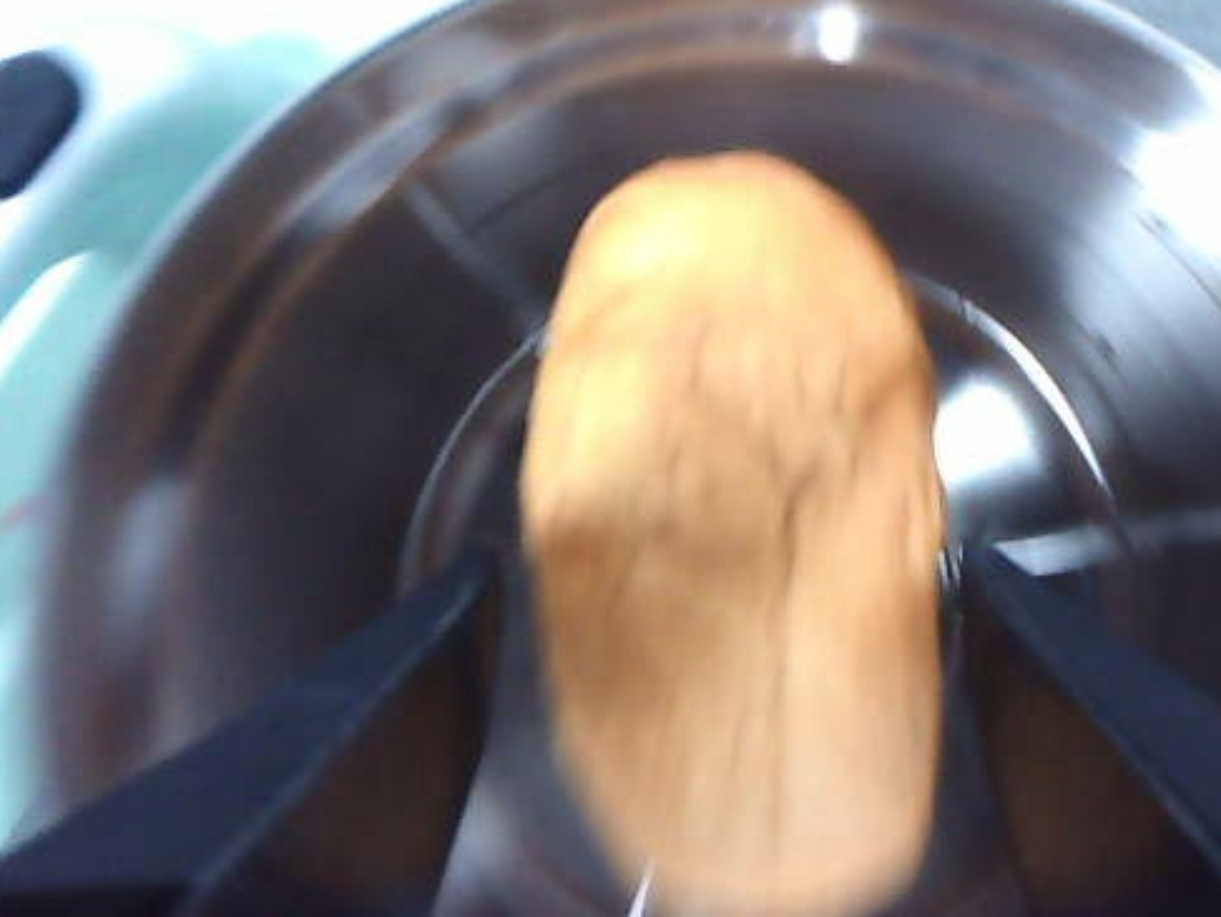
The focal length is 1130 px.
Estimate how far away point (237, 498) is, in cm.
14.2
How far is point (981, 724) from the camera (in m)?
0.11
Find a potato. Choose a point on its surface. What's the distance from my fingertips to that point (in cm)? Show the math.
Where the fingertips would meet: at (734, 582), depth ≈ 12.3 cm
Potato: at (737, 508), depth ≈ 12.4 cm
Forward = object depth − fingertip depth = 12.4 − 12.3 = 0.1 cm
Right of the fingertips ≈ 0.0 cm
Down from the fingertips ≈ -0.8 cm
Straight-line distance = √(forward² + right² + down²) = √(0.1² + 0.0² + (-0.8)²) = 0.8 cm
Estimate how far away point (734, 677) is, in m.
0.12
